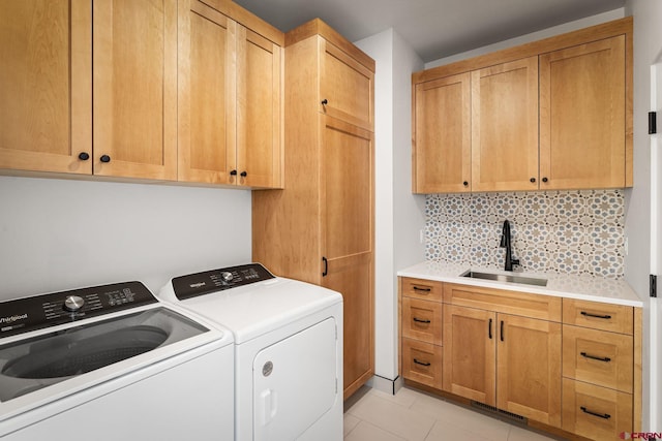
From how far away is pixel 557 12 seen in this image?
7.11 ft

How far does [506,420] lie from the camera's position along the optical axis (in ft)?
6.82

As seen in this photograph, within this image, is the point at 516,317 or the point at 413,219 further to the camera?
the point at 413,219

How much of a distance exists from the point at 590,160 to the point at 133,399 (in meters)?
2.56

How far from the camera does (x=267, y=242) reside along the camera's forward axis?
2.12 metres

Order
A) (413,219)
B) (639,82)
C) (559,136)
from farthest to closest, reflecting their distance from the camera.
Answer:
(413,219) → (559,136) → (639,82)

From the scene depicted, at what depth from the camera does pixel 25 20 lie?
1.08 metres

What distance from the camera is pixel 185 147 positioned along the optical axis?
1.52 m

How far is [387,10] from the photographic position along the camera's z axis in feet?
6.95

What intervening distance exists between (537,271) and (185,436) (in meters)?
2.49

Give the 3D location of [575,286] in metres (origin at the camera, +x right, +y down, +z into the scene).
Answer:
(1.49, 0.40, 2.00)

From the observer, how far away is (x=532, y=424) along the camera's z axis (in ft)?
6.51

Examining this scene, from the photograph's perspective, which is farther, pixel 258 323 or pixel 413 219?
pixel 413 219

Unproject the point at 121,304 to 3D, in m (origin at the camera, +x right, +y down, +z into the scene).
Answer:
(-0.89, 0.36, 1.40)

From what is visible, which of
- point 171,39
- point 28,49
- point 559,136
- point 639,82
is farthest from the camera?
point 559,136

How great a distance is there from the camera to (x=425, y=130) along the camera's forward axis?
8.57 ft

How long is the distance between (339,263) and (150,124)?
1.25m

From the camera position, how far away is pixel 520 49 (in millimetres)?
2197

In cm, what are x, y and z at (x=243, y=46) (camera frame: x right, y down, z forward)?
(-47, -93, 175)

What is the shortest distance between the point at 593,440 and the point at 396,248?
1.51m

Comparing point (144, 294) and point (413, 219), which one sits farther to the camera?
point (413, 219)

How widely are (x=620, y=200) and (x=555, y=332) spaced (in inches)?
40.5

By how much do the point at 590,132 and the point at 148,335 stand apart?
259 cm
